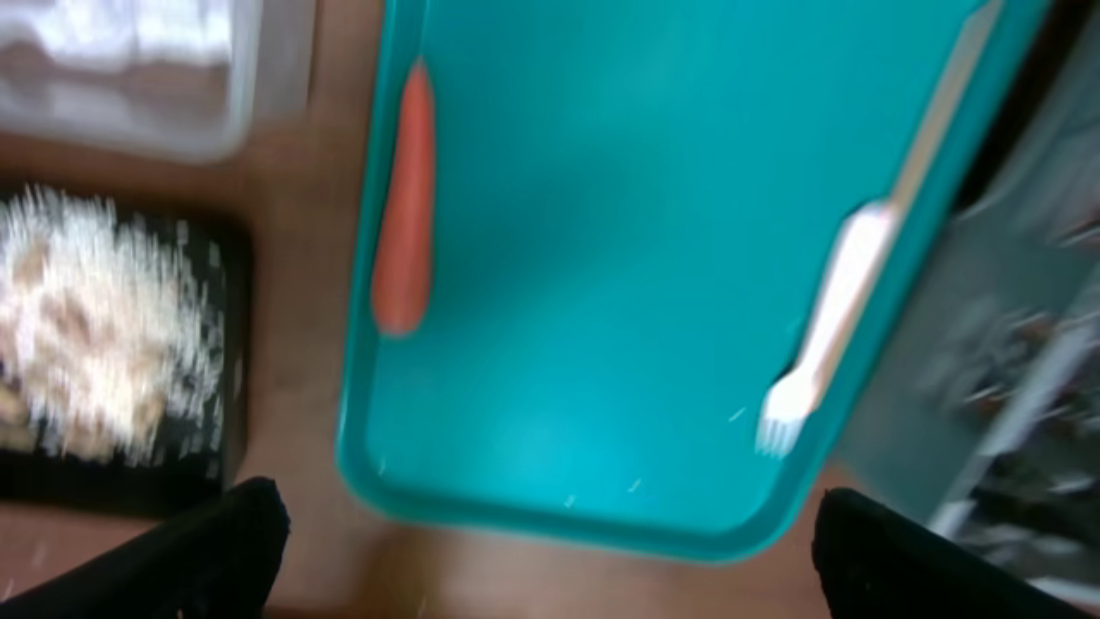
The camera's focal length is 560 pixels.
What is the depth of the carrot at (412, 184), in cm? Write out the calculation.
True span ≈ 13.6 cm
Edges: (394, 336), (427, 73)
Span in pixels = √((427 - 394)² + (336 - 73)²) = 265 px
Depth = focal length × true span / span in pixels = 560 × 13.6 / 265 = 28.7 cm
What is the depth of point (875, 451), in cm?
34.3
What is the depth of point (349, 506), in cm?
37.4
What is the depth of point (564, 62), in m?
0.28
